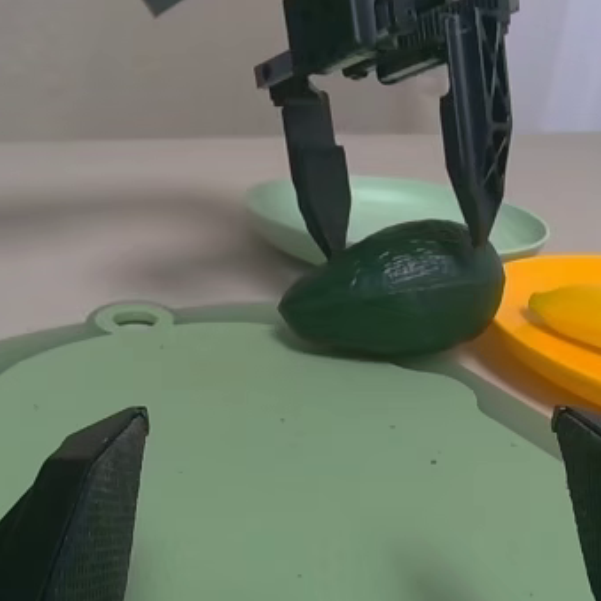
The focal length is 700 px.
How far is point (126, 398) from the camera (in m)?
0.240
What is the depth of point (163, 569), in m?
0.171
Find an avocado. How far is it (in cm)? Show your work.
Pixel: (412, 291)
Opposite edges: (281, 315), (502, 271)
Size in the image = √((502 - 281)² + (315 - 271)²) = 225 px
Physical size ≈ 9.2 cm
Depth = focal length × physical size / size in the image = 700 × 9.2 / 225 = 28.6 cm
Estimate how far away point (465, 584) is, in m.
0.176
